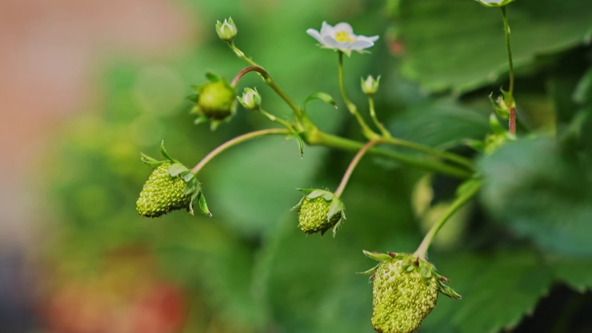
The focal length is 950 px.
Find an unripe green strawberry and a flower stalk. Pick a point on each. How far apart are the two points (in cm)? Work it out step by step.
Unripe green strawberry: at (404, 291), depth ~ 28.0 cm
Flower stalk: at (351, 105), depth ~ 32.6 cm
Gap across the image ~ 5.9 cm
Depth gap = 32.6 - 28.0 = 4.6 cm
Straight-line distance = sqrt(gap across the image**2 + depth gap**2) = sqrt(5.9**2 + 4.6**2) = 7.5 cm
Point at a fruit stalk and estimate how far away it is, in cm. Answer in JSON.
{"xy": [235, 143], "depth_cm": 31.1}
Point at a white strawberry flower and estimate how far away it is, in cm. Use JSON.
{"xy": [342, 38], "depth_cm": 32.1}
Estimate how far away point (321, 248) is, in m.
0.475
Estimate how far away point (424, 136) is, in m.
0.389
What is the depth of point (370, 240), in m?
0.488
